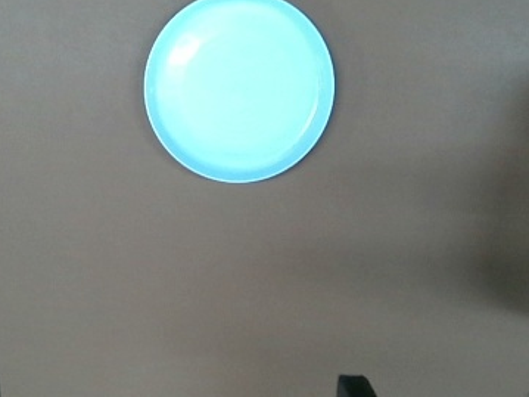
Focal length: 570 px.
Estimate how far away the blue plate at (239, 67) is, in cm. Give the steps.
Actual size ≈ 18.4 cm
Edges: (145, 86), (333, 86)
Size in the image = 333 − 145 = 188 px
Distance = focal length × actual size / size in the image = 570 × 18.4 / 188 = 55.8 cm
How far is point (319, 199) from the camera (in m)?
0.587
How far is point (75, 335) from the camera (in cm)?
63.2
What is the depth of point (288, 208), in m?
0.591
